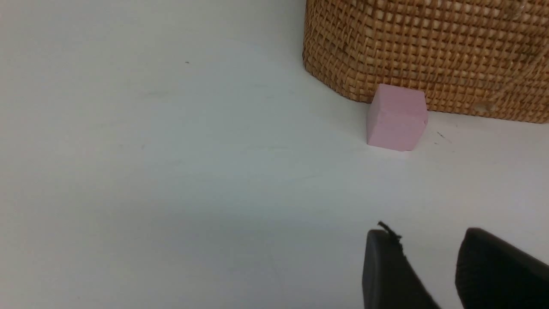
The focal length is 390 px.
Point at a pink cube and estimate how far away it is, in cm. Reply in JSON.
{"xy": [397, 114], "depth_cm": 28.0}
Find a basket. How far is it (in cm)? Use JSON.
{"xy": [460, 49], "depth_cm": 29.3}
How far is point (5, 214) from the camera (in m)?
0.233
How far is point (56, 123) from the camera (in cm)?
28.6
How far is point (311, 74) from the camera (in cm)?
36.4
